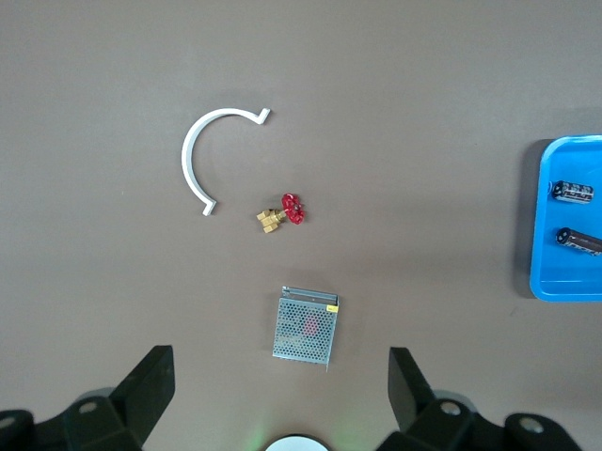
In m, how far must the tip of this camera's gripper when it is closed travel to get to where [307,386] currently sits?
0.564

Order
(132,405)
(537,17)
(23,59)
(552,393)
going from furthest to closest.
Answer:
(552,393) > (23,59) > (537,17) > (132,405)

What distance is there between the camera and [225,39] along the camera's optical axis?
56.7cm

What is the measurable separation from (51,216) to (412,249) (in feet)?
2.079

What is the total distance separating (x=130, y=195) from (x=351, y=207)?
37.9 centimetres

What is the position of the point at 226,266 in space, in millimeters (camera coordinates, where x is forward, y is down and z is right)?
(641, 65, -137)

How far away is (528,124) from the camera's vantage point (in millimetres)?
565

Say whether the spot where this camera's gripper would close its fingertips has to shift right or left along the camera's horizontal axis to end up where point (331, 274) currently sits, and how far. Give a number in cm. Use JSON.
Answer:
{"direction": "right", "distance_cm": 5.8}

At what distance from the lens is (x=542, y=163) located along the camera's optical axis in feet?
1.788

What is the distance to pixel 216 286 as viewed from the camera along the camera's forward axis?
0.649m

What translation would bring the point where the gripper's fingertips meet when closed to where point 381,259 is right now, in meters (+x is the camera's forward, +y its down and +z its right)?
(0.458, -0.011, 0.142)

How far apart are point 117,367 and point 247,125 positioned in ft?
1.706

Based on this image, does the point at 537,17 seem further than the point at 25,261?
No

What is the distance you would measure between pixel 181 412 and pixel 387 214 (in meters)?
0.547

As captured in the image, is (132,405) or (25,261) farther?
(25,261)

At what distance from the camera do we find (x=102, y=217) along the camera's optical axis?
635 mm

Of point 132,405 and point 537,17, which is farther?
point 537,17

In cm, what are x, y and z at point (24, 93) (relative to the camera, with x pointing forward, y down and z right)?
(60.0, -22.6, -46.3)

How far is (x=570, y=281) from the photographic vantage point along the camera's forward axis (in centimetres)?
60.9

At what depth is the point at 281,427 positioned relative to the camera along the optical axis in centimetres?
69.9

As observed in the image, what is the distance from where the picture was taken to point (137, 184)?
0.620m

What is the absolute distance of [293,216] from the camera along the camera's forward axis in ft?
1.874

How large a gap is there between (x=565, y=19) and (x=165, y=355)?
69.0cm

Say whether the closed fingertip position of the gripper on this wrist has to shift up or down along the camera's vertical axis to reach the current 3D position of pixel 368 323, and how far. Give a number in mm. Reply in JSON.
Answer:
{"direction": "down", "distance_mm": 105}

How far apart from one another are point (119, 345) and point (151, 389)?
647 millimetres

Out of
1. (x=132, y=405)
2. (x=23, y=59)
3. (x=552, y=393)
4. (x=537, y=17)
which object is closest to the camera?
(x=132, y=405)

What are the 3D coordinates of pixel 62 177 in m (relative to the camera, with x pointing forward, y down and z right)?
(0.624, -0.091, -0.417)
